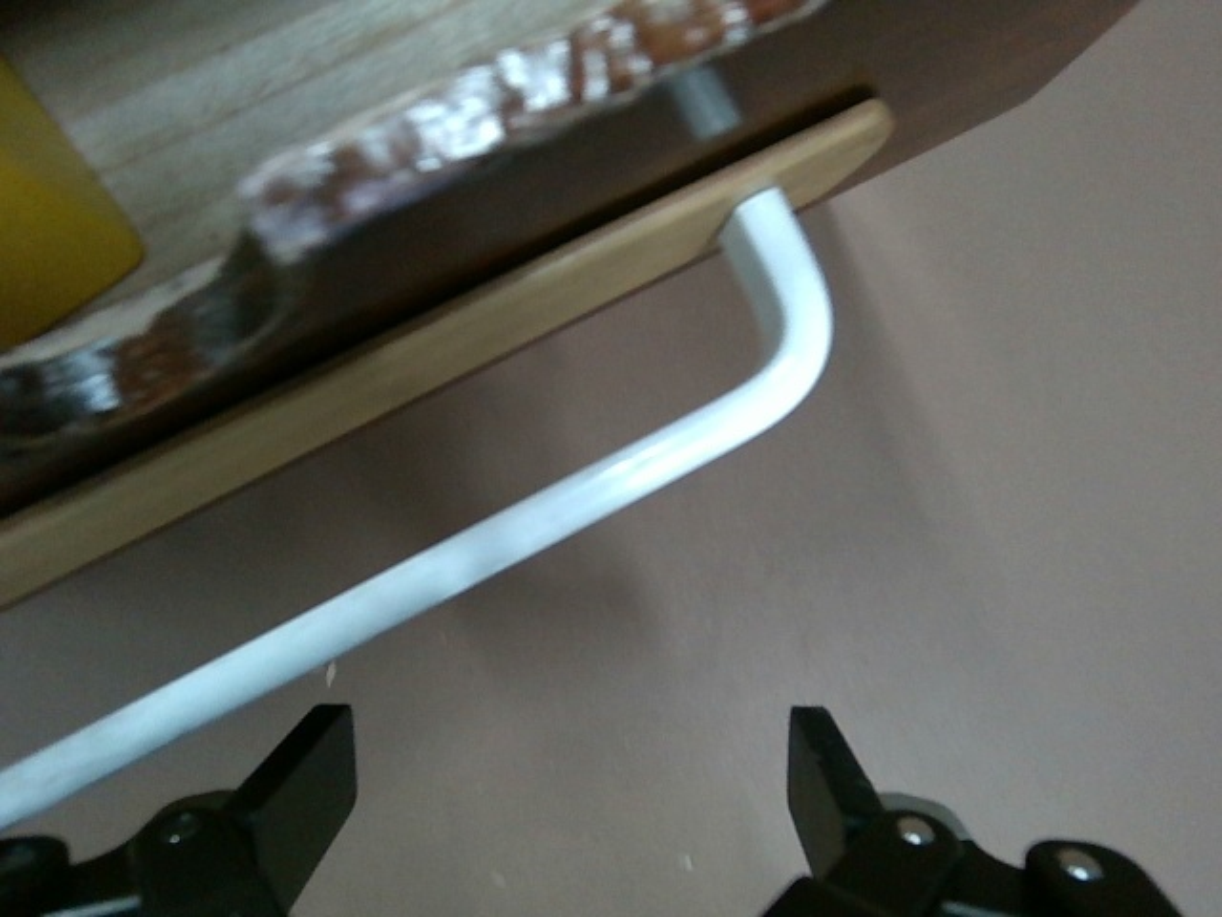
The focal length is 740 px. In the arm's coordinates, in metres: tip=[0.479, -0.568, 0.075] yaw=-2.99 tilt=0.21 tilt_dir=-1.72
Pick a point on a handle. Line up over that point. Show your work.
Handle: at (760, 237)
Spot straight below the gripper: (572, 679)
Offset right in the image ≈ 0.035 m
Offset up in the image ≈ 0.098 m
Image right, in the arm's axes = (cos(yaw), sin(yaw)) = (cos(-2.99), sin(-2.99)) = (-0.989, -0.151)
Image up, in the arm's axes = (-sin(yaw), cos(yaw)) = (0.151, -0.989)
Move = offset right * image right + offset up * image up = 0.035 * (-0.989, -0.151) + 0.098 * (0.151, -0.989) = (-0.020, -0.102) m
Target = tip + move = (0.479, -0.568) + (-0.020, -0.102) = (0.459, -0.670) m
Length of the move = sqrt((-0.020)^2 + (-0.102)^2) = 0.104 m
Already lined up (within 0.02 m)? 0.104 >= 0.02, so no
